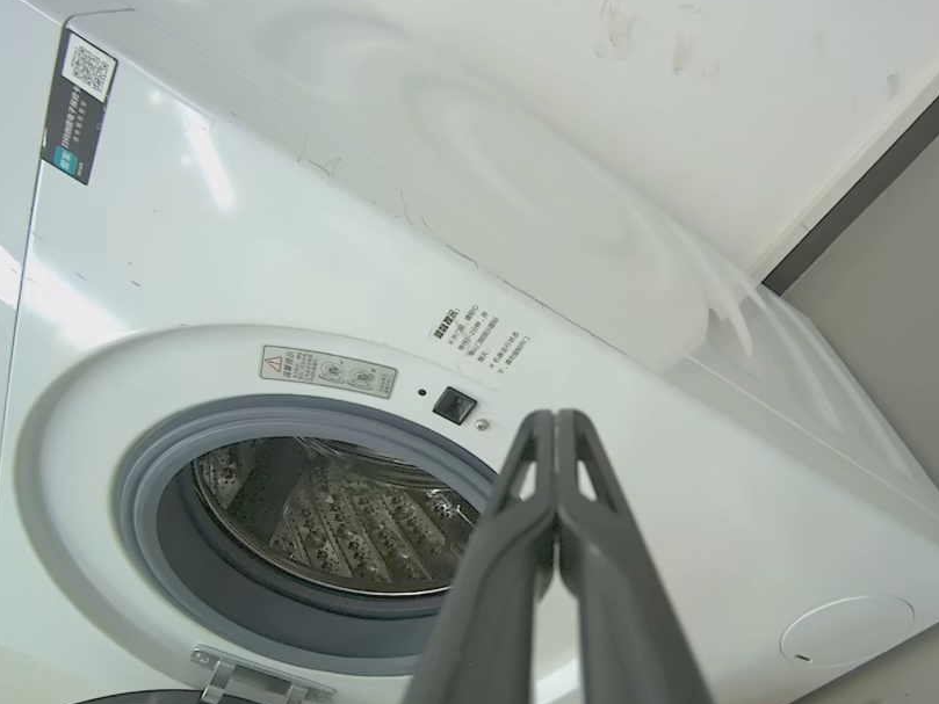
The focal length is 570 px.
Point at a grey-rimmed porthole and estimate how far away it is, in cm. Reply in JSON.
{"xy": [302, 503], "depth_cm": 79.7}
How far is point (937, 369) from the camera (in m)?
0.640
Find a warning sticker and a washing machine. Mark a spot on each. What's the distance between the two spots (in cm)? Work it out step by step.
Warning sticker: at (287, 364), depth ≈ 35.8 cm
Washing machine: at (235, 266), depth ≈ 30.0 cm
Difference across the image ≈ 4.9 cm
Depth difference = 35.8 - 30.0 = 5.8 cm
Distance = sqrt(difference across the image^2 + depth difference^2) = sqrt(4.9^2 + 5.8^2) = 7.6 cm
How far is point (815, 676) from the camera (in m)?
0.541
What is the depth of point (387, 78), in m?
0.458
